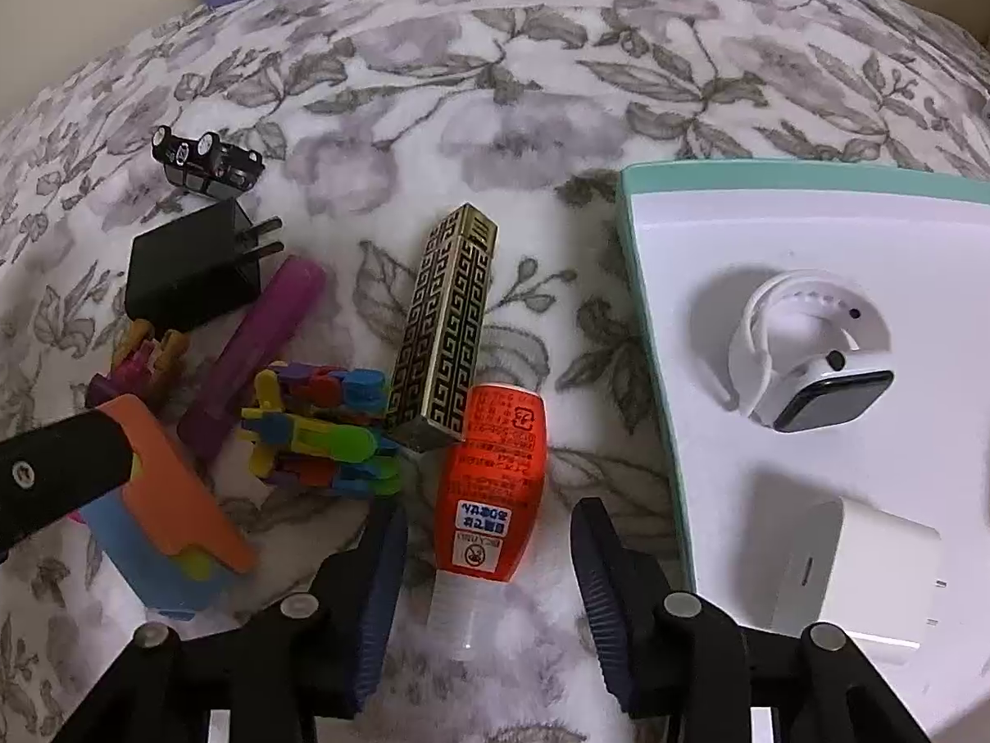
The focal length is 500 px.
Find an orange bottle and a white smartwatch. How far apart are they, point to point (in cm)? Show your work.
Orange bottle: pixel (492, 479), depth ~ 12.8 cm
White smartwatch: pixel (834, 386), depth ~ 11.0 cm
Gap across the image ~ 9.4 cm
Depth gap = 12.8 - 11.0 = 1.8 cm
Total distance = sqrt(gap across the image**2 + depth gap**2) = sqrt(9.4**2 + 1.8**2) = 9.6 cm
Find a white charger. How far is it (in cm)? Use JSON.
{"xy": [861, 572], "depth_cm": 9.5}
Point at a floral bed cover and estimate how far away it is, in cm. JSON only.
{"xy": [501, 79], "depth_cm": 21.0}
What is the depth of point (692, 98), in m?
0.193
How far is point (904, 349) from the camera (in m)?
0.139
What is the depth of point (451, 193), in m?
0.187
